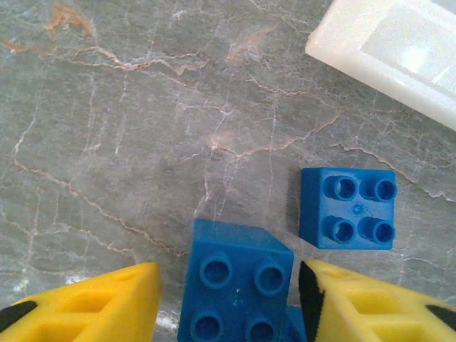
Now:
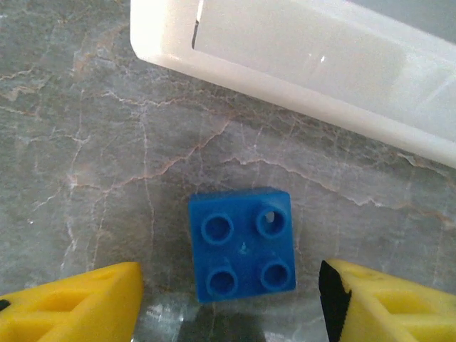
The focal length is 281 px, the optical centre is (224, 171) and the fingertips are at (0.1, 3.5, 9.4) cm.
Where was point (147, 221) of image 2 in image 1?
[267, 185]
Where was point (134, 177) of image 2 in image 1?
[262, 147]
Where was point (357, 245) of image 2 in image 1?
[428, 230]
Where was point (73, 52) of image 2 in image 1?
[230, 44]
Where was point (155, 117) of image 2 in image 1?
[284, 103]
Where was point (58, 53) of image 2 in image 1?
[218, 44]
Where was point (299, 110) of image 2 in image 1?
[421, 109]
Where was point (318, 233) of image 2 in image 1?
[398, 215]
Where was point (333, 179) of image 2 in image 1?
[414, 172]
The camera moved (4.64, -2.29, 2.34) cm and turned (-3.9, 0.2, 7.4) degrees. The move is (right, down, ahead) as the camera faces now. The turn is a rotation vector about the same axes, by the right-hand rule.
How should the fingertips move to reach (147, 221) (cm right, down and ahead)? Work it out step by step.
Same point in image 1: (267, 185)
Lens distortion: small
With the camera's turn undone = (267, 185) rotated by (3.9, -0.2, -7.4) degrees = (266, 160)
Shift in x = 266 − 147 = 119 px
Pixels from centre = 266 − 224 = 42 px
Depth = (focal length × move right − pixels from centre × move ahead) ÷ shift = (281 × 4.64 − 42 × 2.34) ÷ 119 = (1303.84 − 98.28) ÷ 119 = 1205.56 ÷ 119 = 10.1 cm
Right of the camera = (x − centre x) × depth ÷ focal length = (147 − 224) × 10.1 ÷ 281 = -2.8 cm
Down from the camera = (y − centre y) × depth ÷ focal length = (221 − 171) × 10.1 ÷ 281 = 1.8 cm
Offset = (right, down, depth) − fingertips = (-2.8, 1.8, 10.1) − (0.1, 3.5, 9.4) = (-2.9, -1.7, 0.7) cm
Between the fingers? maybe
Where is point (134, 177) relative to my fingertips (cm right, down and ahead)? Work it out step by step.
Same point in image 1: (262, 147)
Lens distortion: small
With the camera's turn undone = (262, 147) rotated by (3.9, -0.2, -7.4) degrees = (257, 123)
Shift in x = 257 − 134 = 123 px
Pixels from centre = 257 − 224 = 33 px
Depth = (focal length × move right − pixels from centre × move ahead) ÷ shift = (281 × 4.64 − 33 × 2.34) ÷ 123 = (1303.84 − 77.22) ÷ 123 = 1226.62 ÷ 123 = 10.0 cm
Right of the camera = (x − centre x) × depth ÷ focal length = (134 − 224) × 10.0 ÷ 281 = -3.2 cm
Down from the camera = (y − centre y) × depth ÷ focal length = (177 − 171) × 10.0 ÷ 281 = 0.2 cm
Offset = (right, down, depth) − fingertips = (-3.2, 0.2, 10.0) − (0.1, 3.5, 9.4) = (-3.3, -3.3, 0.6) cm
Between the fingers? no
